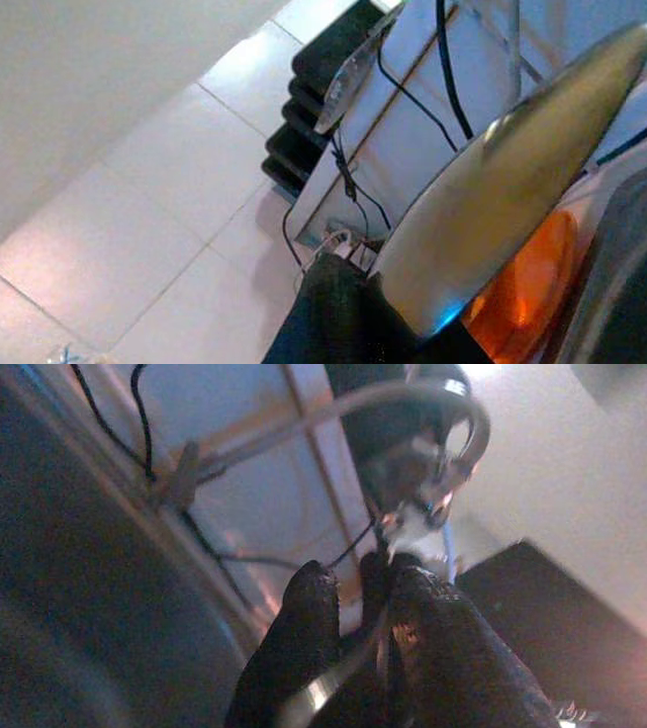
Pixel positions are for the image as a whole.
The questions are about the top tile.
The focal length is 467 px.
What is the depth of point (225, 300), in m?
0.90
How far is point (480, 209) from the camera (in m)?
0.07
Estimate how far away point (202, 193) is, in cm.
95.8
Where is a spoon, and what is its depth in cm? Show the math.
Location: (503, 184)
Endpoints: (483, 133), (557, 203)
Size in pixels = sqrt((557 - 483)^2 + (203 - 133)^2) = 102 px
Actual size: about 1.5 cm
Distance = focal length * actual size / size in pixels = 467 * 1.5 / 102 = 6.9 cm
